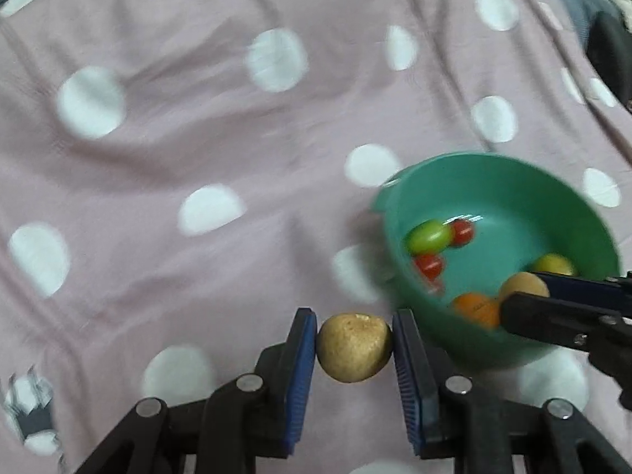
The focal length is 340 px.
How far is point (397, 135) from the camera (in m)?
0.44
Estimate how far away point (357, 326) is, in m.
0.11
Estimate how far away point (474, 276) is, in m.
0.31
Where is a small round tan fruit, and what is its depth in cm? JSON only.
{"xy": [354, 353], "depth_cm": 10.8}
